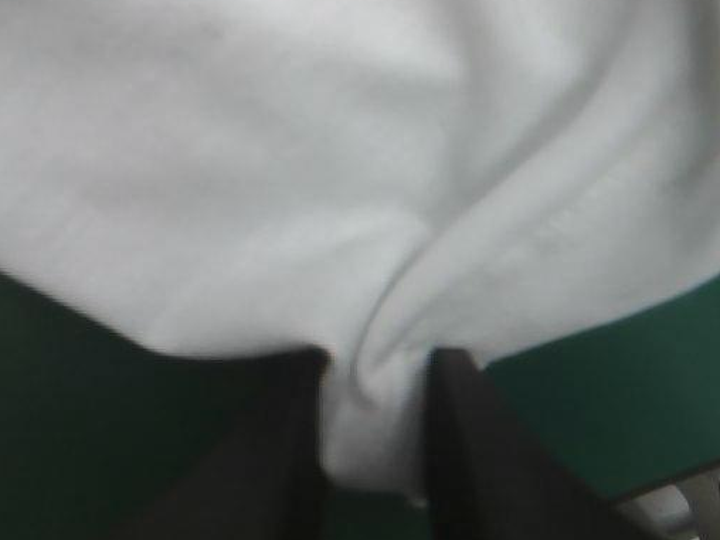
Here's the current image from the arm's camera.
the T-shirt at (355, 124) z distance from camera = 0.10m
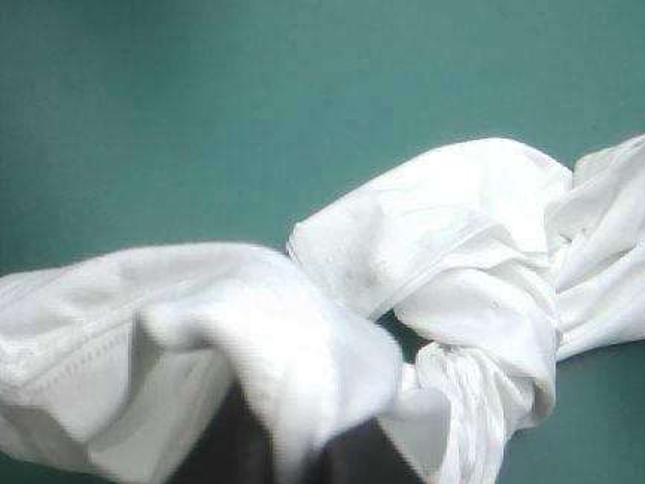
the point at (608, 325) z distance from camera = 0.43m
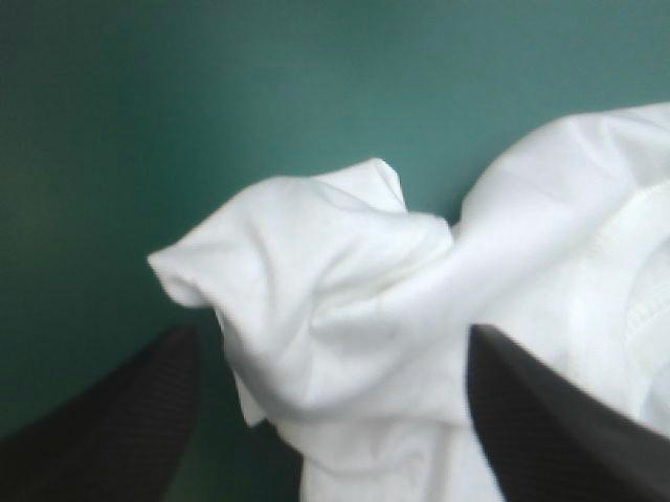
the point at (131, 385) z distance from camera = 0.09m
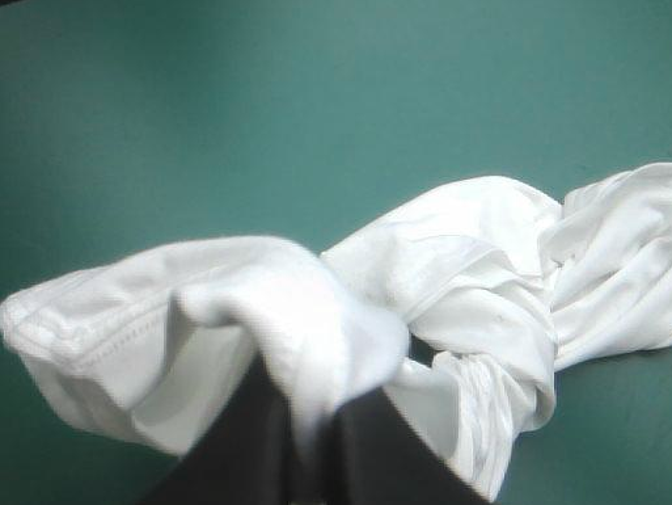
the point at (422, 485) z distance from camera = 0.07m
